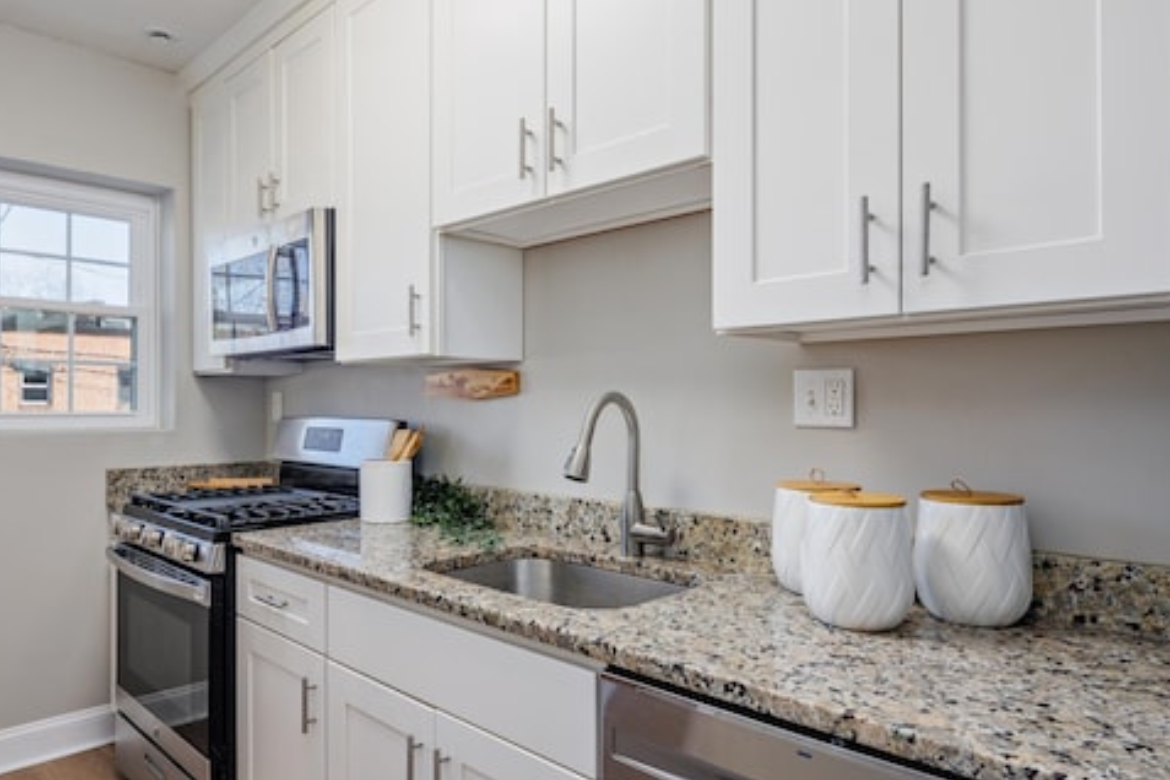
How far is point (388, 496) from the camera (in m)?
2.29
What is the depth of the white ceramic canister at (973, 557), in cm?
122.4
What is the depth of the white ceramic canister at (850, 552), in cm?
118.7
